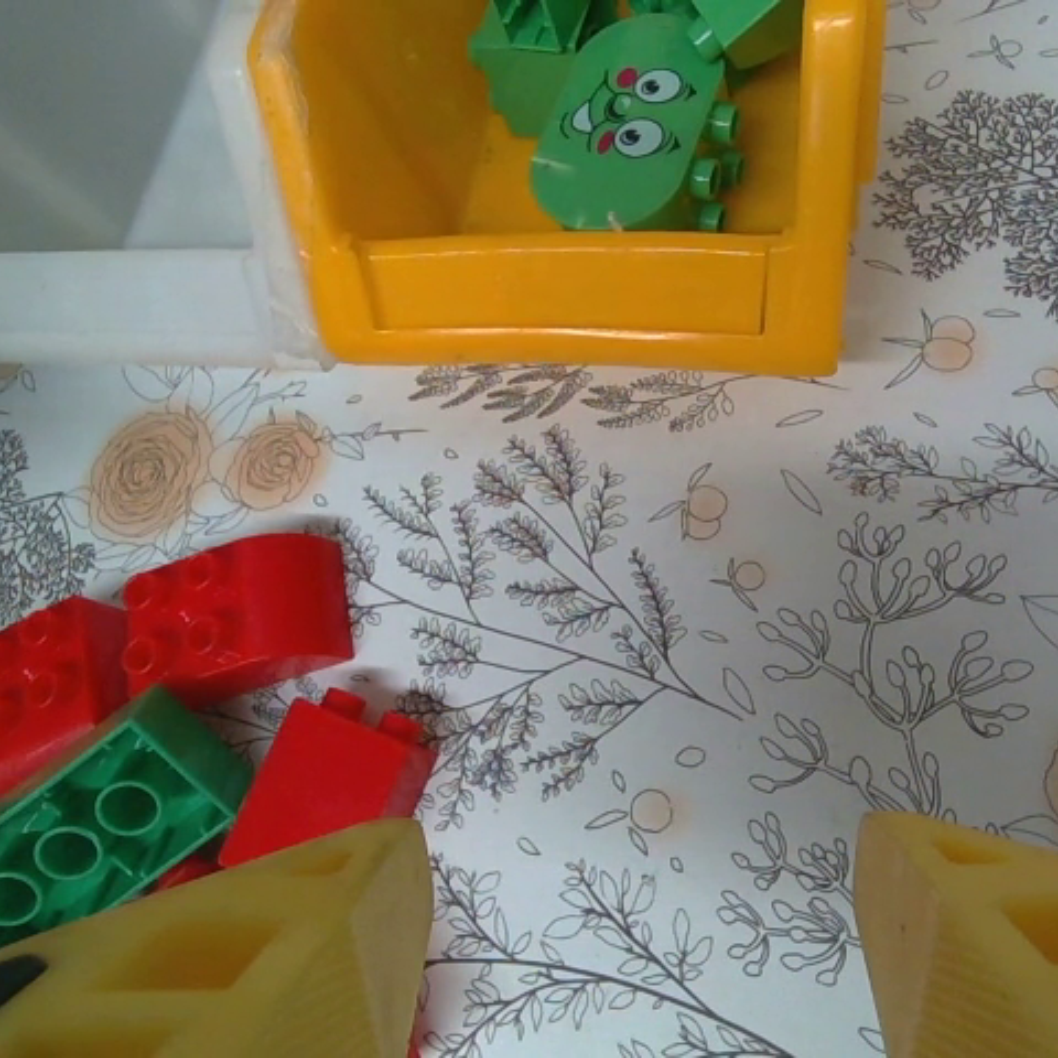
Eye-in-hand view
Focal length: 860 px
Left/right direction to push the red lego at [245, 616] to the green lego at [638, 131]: right.
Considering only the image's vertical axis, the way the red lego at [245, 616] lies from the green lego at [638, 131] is down.
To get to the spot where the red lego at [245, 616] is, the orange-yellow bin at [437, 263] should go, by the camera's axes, 0.047 m left, 0.078 m down and 0.011 m forward.
